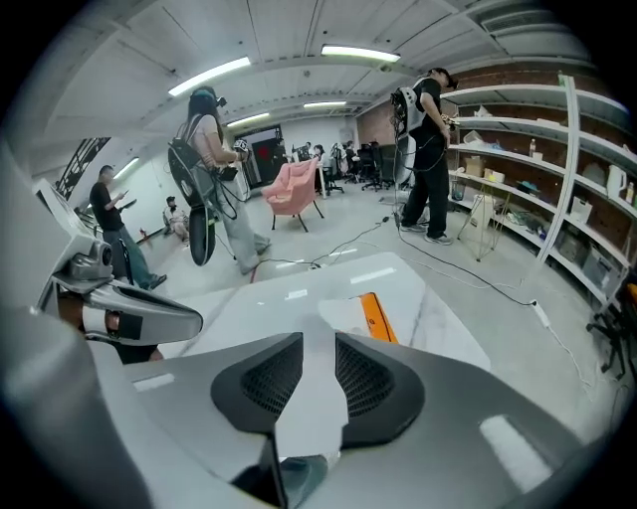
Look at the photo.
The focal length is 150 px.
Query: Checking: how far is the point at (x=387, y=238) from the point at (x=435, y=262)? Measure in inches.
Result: 21.3 inches
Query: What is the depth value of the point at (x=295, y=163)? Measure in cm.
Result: 203.2 centimetres
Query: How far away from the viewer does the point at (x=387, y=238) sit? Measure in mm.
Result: 1476 millimetres
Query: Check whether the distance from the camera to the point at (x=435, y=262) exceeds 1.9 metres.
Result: no
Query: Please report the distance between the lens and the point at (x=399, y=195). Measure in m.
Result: 2.715 metres
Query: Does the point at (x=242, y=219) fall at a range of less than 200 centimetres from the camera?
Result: yes
